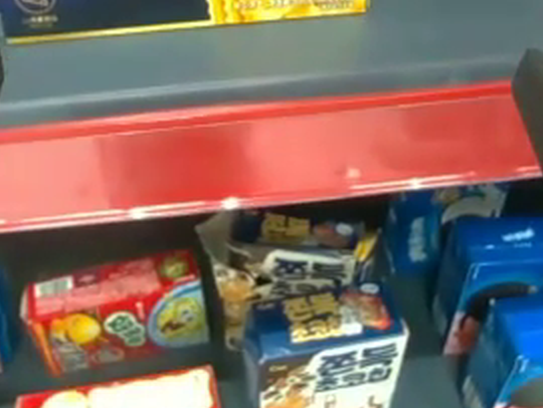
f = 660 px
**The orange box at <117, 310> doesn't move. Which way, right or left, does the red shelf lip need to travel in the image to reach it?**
Left.

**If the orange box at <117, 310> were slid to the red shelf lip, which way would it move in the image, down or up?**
Up.

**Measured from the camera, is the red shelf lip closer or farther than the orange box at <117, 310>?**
Closer.

